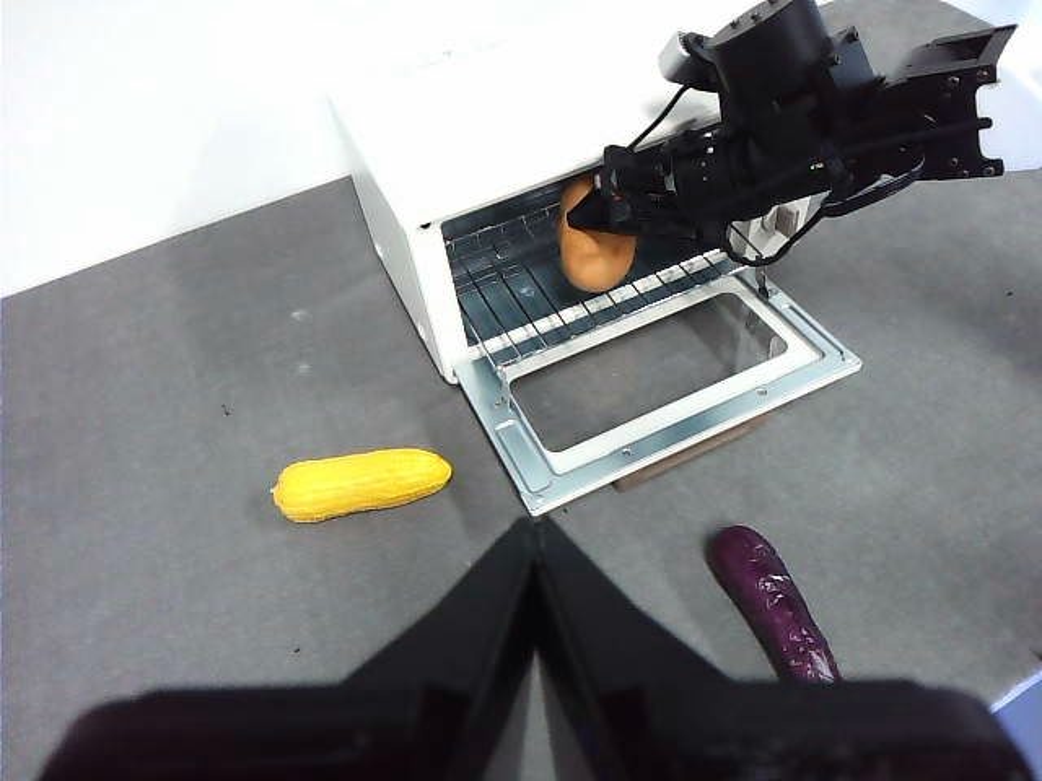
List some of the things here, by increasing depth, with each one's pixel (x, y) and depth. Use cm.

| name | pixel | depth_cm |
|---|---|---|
| purple eggplant | [749, 570] | 50.0 |
| white toaster oven | [461, 163] | 51.9 |
| yellow corn | [326, 488] | 56.2 |

